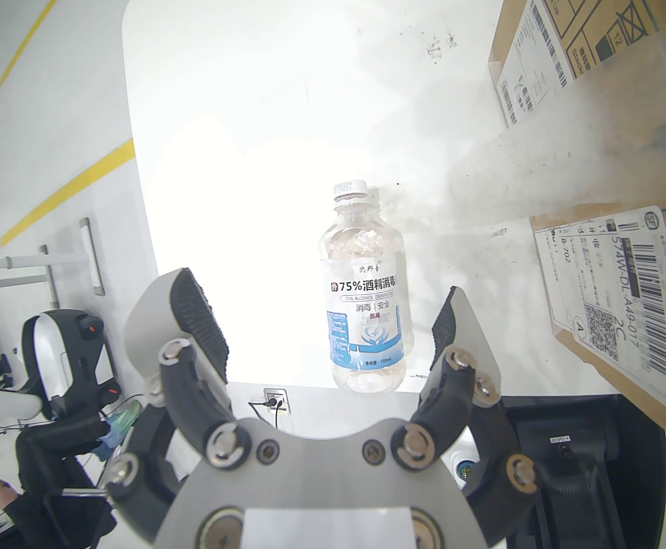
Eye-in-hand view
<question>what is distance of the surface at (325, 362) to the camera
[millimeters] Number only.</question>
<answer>280</answer>
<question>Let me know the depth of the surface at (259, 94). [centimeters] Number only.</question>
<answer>26.5</answer>
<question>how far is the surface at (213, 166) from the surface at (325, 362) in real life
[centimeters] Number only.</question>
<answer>27.1</answer>
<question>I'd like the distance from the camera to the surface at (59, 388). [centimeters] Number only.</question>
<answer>113.5</answer>
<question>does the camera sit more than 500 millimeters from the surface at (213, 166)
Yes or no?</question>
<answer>No</answer>
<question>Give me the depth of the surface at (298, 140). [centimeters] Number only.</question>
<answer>25.6</answer>
